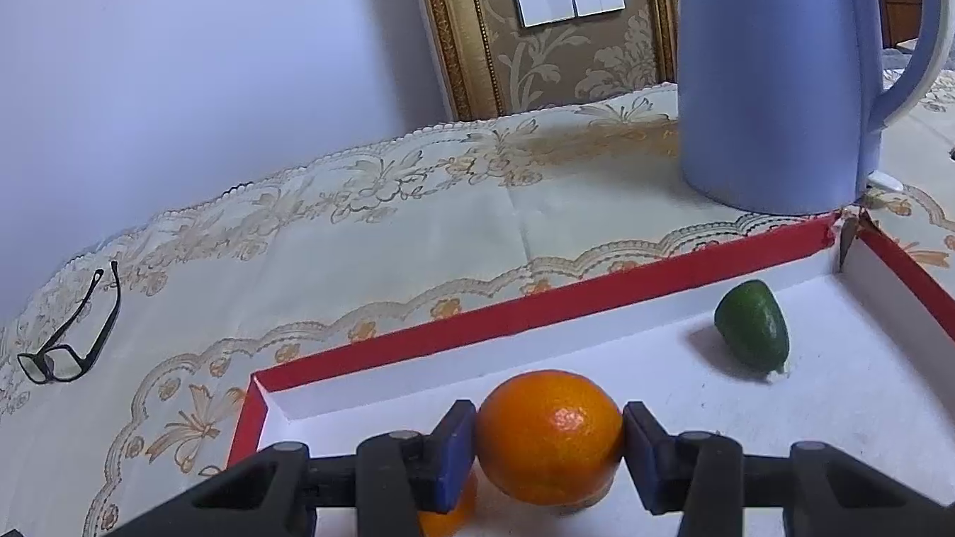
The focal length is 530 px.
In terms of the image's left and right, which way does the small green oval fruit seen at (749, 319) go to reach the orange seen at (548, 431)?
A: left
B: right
A
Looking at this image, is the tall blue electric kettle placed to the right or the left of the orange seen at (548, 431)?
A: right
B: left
A
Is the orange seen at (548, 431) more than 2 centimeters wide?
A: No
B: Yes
B
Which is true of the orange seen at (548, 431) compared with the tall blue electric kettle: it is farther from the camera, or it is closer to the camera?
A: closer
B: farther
A
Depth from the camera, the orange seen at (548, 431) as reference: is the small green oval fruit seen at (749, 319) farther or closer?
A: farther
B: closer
A
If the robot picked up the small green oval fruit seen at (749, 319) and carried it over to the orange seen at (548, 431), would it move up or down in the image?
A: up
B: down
B
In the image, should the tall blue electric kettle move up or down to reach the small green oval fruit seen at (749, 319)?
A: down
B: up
A
